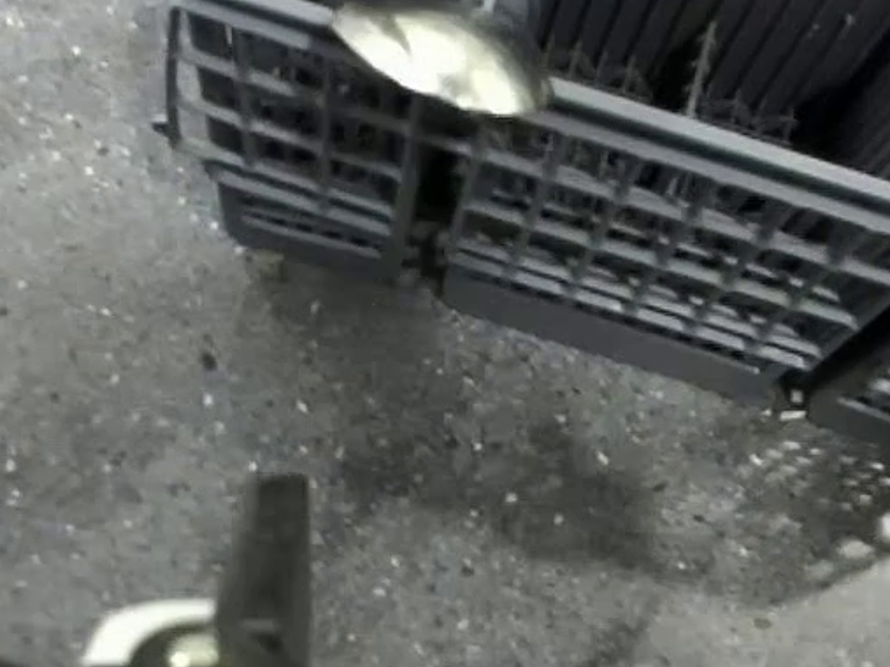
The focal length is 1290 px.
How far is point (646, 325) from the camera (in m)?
0.322
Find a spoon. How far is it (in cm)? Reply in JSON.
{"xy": [446, 57], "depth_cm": 20.0}
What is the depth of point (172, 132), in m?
0.284
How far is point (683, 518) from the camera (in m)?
0.332
